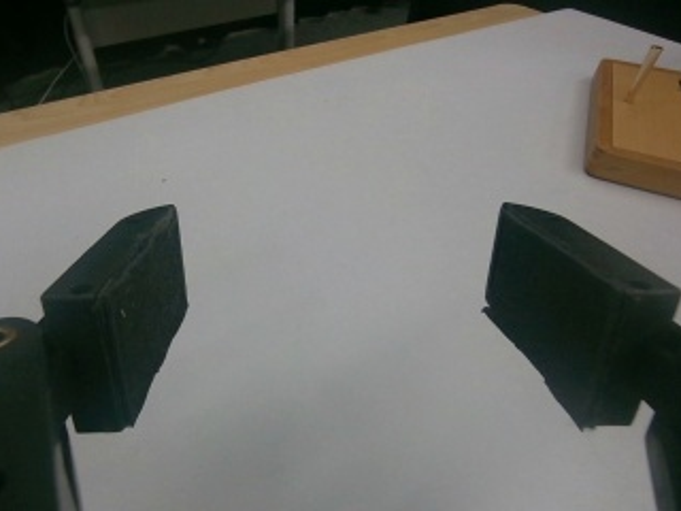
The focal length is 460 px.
Report the depth value at point (56,311). Measure in centimeters.
Roughly 6.7 centimetres from the viewpoint.
Report the depth value at point (509,156). Measure in centimeters.
Roughly 34.2 centimetres from the viewpoint.
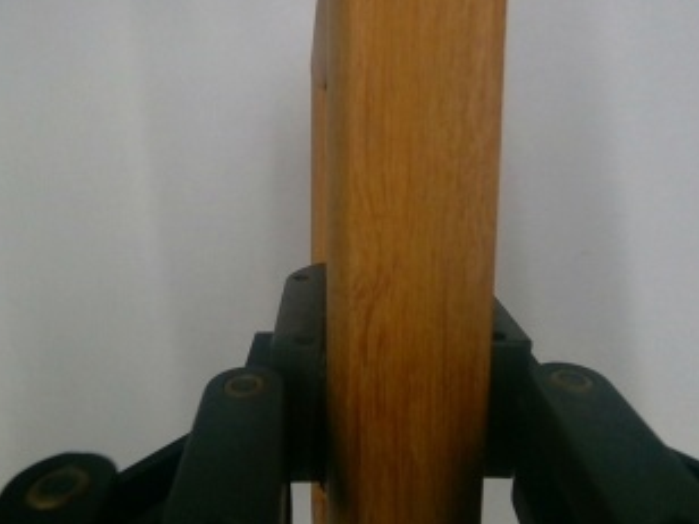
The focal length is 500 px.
Report the depth value at point (532,107). Measure in centimeters.
Roughly 21.1 centimetres from the viewpoint.
Report the depth value at point (348,266). Measure in centimeters.
Roughly 6.8 centimetres from the viewpoint.
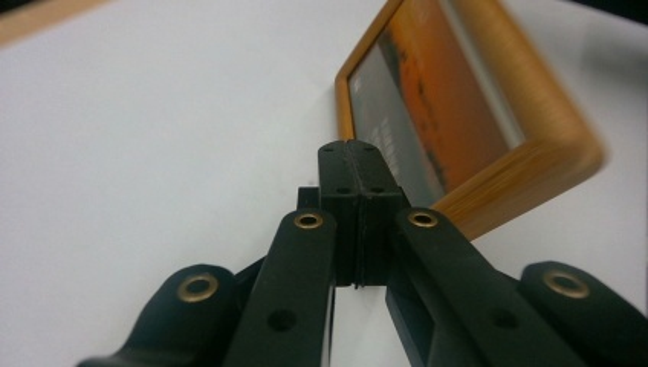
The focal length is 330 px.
Report the depth value at point (243,250). Measure in centimeters.
Roughly 19.3 centimetres from the viewpoint.
Report the depth value at point (307,57). Measure in centimeters.
Roughly 31.0 centimetres from the viewpoint.
